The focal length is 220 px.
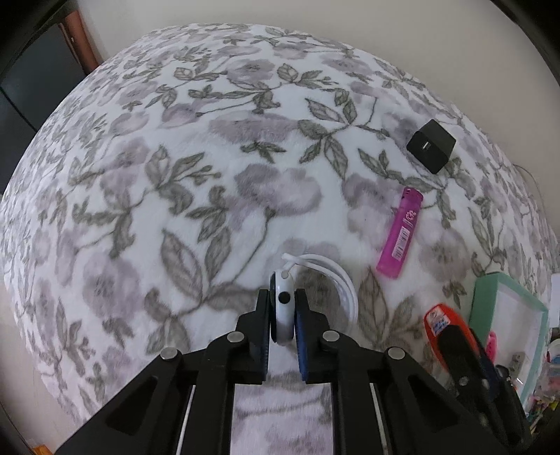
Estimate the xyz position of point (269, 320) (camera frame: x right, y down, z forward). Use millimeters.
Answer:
(-5, 40, 102)

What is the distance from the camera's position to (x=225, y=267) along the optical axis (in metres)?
0.148

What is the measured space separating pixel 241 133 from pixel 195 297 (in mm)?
144

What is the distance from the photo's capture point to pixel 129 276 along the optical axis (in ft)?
0.469

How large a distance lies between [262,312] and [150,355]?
4.31 inches

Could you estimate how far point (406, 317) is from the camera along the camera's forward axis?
0.463 ft

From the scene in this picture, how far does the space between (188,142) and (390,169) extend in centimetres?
19.1

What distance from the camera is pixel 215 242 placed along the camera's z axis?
6.03 inches

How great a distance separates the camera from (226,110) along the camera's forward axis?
0.625 ft

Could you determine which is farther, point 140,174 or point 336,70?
point 336,70

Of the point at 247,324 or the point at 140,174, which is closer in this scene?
the point at 247,324

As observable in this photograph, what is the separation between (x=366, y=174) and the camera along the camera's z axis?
0.172 m

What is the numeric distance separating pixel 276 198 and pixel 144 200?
11.7 centimetres

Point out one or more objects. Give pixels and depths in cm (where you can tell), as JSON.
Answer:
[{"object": "floral blanket", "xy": [175, 175], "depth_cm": 16.7}, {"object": "black charger cube", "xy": [432, 145], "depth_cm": 15.4}, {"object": "white smartwatch", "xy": [282, 315], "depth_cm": 10.2}, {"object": "pink lighter", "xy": [401, 233], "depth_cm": 14.8}, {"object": "open teal-rimmed box", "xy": [508, 280]}]

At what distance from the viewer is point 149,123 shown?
187 mm

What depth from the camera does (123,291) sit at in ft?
0.456

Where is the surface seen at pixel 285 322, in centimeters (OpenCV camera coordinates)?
(0.3, 4.1, 10.3)

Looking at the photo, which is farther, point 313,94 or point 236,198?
point 313,94
